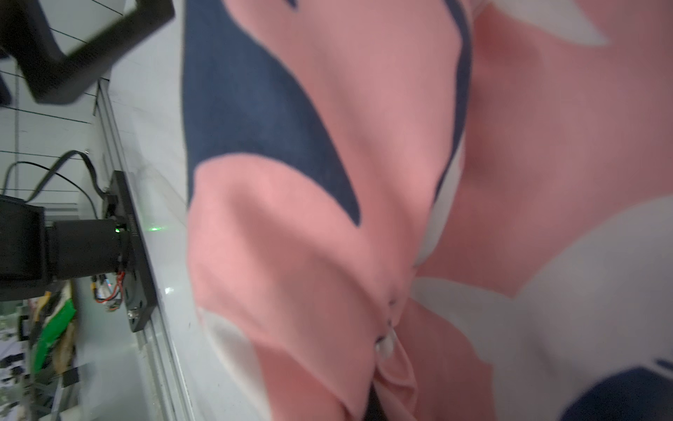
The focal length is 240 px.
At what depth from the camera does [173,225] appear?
23.3 cm

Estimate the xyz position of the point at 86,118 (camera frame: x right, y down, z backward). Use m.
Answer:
(-0.470, -0.166, -0.453)

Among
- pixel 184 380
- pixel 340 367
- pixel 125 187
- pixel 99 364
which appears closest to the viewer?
pixel 340 367

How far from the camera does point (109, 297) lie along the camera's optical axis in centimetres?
31.6

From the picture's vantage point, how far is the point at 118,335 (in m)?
0.338

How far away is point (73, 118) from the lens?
1.462 feet

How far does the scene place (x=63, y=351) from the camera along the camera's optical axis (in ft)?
1.690

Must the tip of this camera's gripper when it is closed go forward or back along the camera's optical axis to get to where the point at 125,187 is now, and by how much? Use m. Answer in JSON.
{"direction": "forward", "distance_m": 0.215}

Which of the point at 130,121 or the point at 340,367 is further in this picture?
the point at 130,121

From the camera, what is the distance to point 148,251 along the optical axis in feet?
0.888

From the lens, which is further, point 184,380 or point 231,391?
point 184,380

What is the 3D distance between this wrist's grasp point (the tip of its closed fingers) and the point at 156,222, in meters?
0.254

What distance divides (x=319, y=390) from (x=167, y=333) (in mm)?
252

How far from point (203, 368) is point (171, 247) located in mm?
110

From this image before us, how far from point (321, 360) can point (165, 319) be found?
0.254 m

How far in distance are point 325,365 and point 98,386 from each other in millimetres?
590

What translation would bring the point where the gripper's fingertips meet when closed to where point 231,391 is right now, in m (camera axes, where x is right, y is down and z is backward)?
(-0.073, 0.072, -0.077)

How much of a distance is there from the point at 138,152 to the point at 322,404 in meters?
0.358

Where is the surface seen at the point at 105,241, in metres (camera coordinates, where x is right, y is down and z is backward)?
(-0.254, 0.032, -0.265)

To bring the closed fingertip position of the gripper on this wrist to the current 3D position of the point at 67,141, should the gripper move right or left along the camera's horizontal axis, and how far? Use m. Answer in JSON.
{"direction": "left", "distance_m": 0.531}

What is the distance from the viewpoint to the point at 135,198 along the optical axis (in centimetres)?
30.0

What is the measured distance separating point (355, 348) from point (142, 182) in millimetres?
330

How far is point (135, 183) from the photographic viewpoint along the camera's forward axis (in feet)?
0.993

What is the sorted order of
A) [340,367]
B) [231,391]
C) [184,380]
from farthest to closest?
[184,380] > [231,391] > [340,367]

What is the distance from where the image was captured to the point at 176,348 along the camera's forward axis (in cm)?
22.8

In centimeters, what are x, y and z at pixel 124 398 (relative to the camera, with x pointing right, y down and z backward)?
(-28.2, 24.0, -32.3)

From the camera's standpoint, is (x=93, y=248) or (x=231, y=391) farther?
(x=93, y=248)
